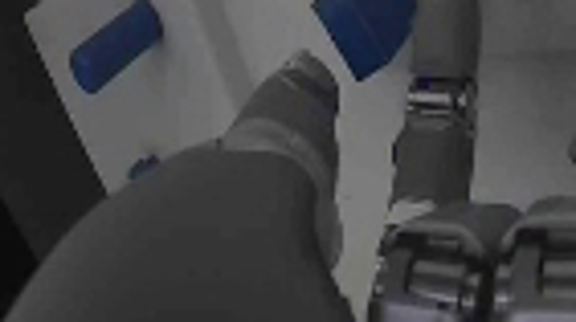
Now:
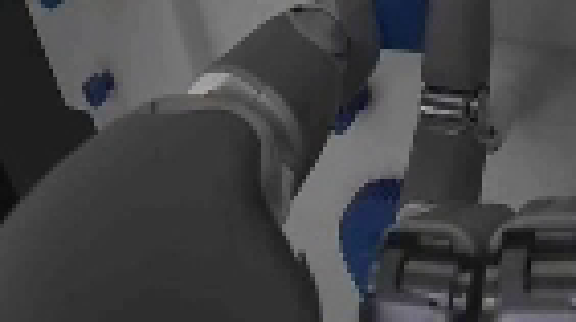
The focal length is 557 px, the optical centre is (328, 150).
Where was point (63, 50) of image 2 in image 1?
[103, 140]
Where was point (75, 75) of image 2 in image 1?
[119, 163]
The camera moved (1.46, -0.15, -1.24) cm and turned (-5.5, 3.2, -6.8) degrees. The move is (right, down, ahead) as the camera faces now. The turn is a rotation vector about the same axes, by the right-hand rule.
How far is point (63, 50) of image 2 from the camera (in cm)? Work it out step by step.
Same point in image 1: (103, 140)
Lens distortion: too large to triangulate
Depth ≈ 27.4 cm
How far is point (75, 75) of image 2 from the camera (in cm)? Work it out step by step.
Same point in image 1: (119, 163)
Lens distortion: too large to triangulate
Depth ≈ 27.9 cm
